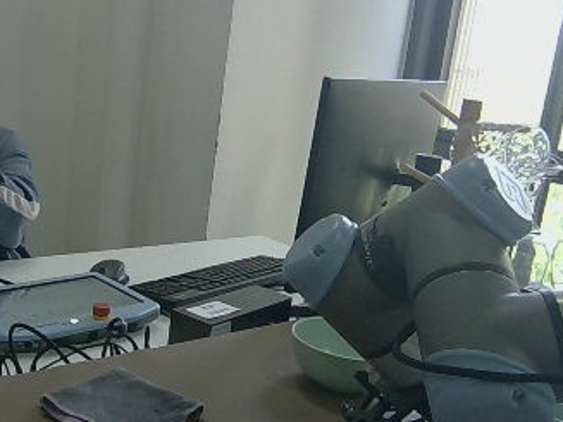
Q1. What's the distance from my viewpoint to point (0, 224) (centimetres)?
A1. 150.5 cm

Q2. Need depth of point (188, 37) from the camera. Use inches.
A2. 106.1 in

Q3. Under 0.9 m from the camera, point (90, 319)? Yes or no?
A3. No

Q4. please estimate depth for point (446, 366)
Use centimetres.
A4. 58.3 cm

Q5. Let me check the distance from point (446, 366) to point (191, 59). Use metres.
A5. 2.237 m

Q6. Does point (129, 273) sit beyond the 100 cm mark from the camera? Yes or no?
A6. Yes

